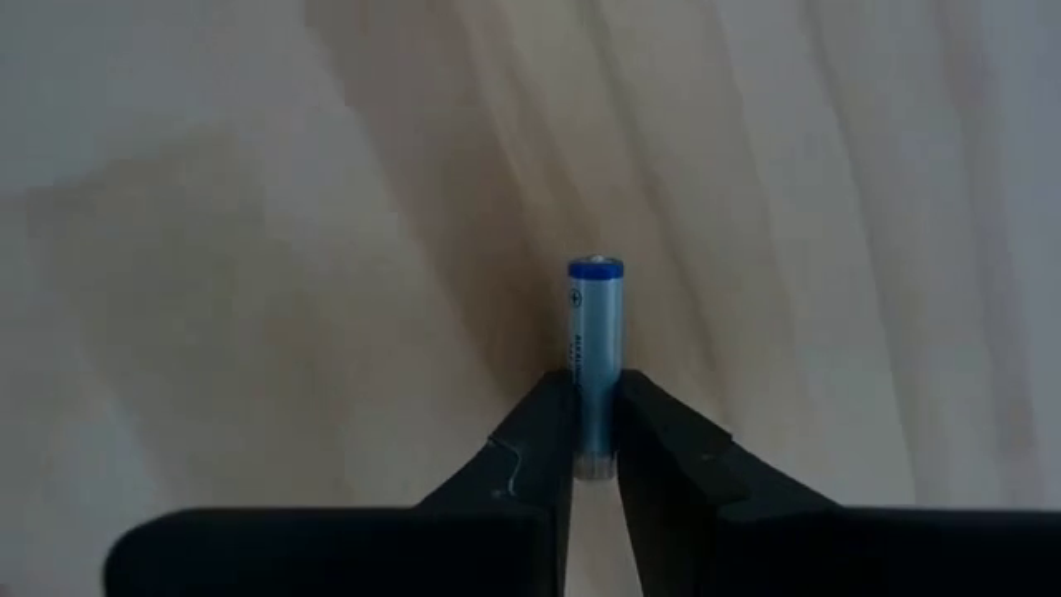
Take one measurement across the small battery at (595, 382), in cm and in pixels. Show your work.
Real size ~ 4.2 cm
Endpoints: (595, 256), (595, 478)
Size in the image = 478 - 256 = 222 px
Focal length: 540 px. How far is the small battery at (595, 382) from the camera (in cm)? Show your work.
Depth = focal length * real size / size in the image = 540 * 4.2 / 222 = 10.2 cm
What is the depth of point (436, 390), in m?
0.113
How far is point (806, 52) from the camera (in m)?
0.101
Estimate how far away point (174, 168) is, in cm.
10.2
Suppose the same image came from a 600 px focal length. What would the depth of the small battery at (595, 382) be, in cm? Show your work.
Depth = focal length * real size / size in the image = 600 * 4.2 / 222 = 11.4 cm
